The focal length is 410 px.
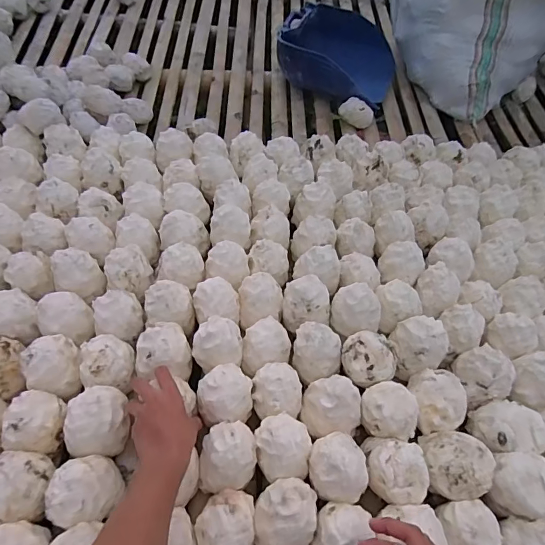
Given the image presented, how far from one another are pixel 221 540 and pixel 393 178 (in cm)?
76.5

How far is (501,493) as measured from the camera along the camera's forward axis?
56.7 cm

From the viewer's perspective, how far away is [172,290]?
0.69m

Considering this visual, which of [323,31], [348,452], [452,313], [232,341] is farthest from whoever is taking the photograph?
[323,31]

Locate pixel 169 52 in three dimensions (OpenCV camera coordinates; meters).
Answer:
(-0.310, -0.660, 1.240)

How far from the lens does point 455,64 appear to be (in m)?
1.09

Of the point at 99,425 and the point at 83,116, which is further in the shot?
the point at 83,116

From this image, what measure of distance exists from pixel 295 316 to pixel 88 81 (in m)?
0.83

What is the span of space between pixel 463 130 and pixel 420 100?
15.5 centimetres

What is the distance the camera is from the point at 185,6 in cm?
136.6

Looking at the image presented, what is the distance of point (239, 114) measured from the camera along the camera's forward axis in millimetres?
1118

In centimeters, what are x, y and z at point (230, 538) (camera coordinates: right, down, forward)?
(-5.2, 32.9, 51.1)

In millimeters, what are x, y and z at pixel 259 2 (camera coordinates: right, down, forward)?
(-44, -931, 1424)

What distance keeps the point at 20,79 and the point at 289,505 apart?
995 millimetres

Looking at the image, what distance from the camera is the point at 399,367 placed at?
0.70 meters

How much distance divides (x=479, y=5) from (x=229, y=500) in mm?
1195

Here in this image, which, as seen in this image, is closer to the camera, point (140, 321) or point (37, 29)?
point (140, 321)

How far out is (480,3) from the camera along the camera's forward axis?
1.00 meters

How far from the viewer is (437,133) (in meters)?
1.14

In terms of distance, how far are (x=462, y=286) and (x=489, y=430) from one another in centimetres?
26.5

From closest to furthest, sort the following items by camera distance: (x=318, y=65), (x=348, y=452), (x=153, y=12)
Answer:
(x=348, y=452), (x=318, y=65), (x=153, y=12)

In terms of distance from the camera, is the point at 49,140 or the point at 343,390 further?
the point at 49,140

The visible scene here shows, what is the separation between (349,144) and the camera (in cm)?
97.0
